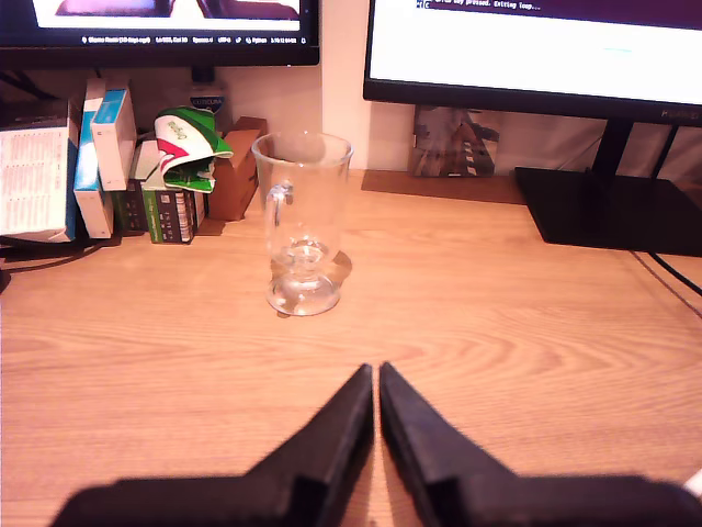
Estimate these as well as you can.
(1) Between the cup seen at (302, 220) and the spot at (285, 24), what's the distance? Use mm. Format: JSON
Solution: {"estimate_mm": 251}
(2) Less than 710 mm between the lens and the cup seen at (302, 220)? Format: JSON
Solution: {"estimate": true}
(3) How far is the spot at (136, 473) beyond the spot at (388, 374) as seen from the camera? Use mm. Format: JSON
Solution: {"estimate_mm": 112}
(4) The spot at (388, 374) is how far from the spot at (214, 384)? Use mm. Format: JSON
Solution: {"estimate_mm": 191}
(5) quick check: the spot at (212, 86) or the spot at (214, 384) closer to cam? Format: JSON
Solution: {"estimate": "spot at (214, 384)"}
(6) Can you measure the spot at (212, 86) to the spot at (136, 473)? Use mm. Format: JSON
Solution: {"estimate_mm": 419}
(7) Give the depth of the spot at (285, 24) relative to the camera. Use mm. Format: JSON
Solution: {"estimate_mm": 456}
